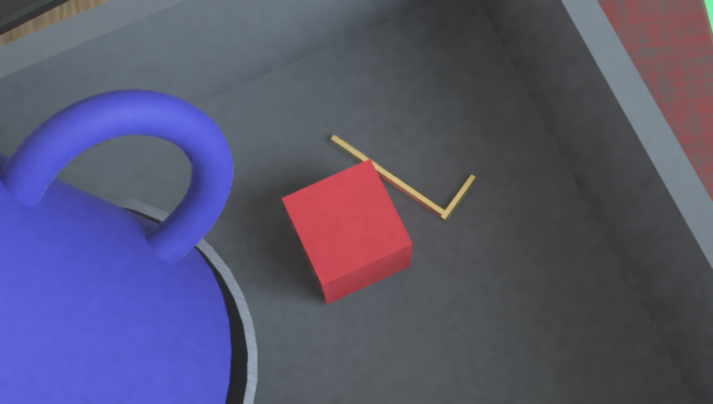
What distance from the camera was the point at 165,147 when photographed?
384mm

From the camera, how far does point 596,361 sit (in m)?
0.36

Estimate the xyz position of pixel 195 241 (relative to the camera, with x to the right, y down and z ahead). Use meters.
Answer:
(-0.040, 0.010, 0.278)

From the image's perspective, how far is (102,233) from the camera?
26.1 cm

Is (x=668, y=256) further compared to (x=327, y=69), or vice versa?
(x=327, y=69)

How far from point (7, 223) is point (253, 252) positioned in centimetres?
14.7

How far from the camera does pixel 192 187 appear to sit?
270mm

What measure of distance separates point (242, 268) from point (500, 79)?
0.11 metres

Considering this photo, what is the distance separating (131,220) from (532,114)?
0.520ft

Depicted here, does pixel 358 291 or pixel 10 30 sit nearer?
pixel 358 291

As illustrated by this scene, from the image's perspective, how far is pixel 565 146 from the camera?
0.37 meters

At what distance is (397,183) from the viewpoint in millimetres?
376

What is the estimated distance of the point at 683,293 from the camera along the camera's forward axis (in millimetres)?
323

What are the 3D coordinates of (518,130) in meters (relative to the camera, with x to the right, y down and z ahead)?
(0.055, -0.024, 0.383)

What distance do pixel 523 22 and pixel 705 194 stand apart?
9.0 centimetres

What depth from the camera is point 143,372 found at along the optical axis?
0.26 meters
